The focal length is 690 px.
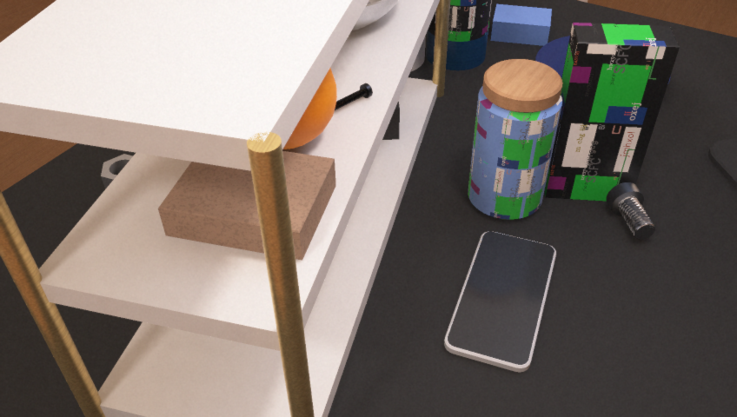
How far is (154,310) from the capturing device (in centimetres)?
39.7

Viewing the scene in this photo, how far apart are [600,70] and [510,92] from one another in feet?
0.27

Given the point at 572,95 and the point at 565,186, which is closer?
the point at 572,95

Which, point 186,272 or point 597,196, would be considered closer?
point 186,272

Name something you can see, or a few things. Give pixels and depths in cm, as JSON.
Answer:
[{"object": "box", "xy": [231, 203], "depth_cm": 42.2}, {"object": "jar", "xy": [514, 137], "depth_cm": 59.0}, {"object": "phone", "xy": [501, 301], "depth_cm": 57.4}]

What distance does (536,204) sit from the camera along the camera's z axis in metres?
0.65

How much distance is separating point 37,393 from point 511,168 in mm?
424

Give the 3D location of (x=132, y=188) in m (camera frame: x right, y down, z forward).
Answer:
(-0.161, -0.013, 0.472)

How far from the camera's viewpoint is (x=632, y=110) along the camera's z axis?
1.991 feet

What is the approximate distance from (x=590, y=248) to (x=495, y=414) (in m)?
0.20

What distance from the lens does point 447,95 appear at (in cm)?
82.3

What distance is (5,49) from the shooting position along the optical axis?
1.156 feet

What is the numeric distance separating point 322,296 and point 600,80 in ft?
0.98

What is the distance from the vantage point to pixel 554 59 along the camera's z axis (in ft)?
2.82

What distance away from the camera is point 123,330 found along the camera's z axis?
568mm

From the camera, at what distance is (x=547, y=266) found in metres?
0.60

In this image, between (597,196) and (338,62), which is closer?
(338,62)

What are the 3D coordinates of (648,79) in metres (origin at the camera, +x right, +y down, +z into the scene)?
(0.236, -0.109, 0.585)
